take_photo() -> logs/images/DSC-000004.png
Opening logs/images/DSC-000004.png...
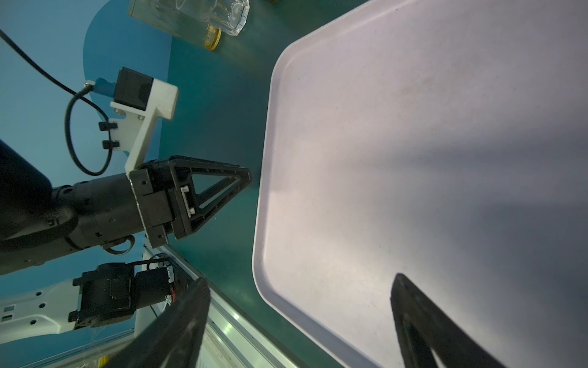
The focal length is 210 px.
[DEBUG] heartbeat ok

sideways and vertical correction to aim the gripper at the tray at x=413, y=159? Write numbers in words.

right eighty-six millimetres and up twenty-six millimetres

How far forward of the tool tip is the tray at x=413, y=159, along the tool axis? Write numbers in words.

seventy-two millimetres

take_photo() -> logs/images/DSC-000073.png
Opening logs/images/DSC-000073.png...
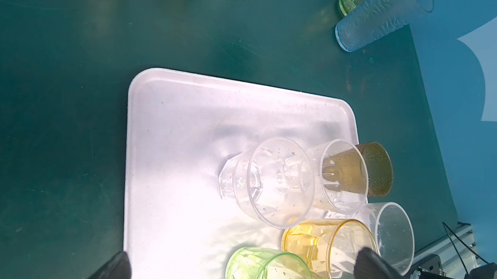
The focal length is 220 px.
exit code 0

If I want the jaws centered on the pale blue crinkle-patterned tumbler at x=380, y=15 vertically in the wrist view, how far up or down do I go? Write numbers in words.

up eighty-one millimetres

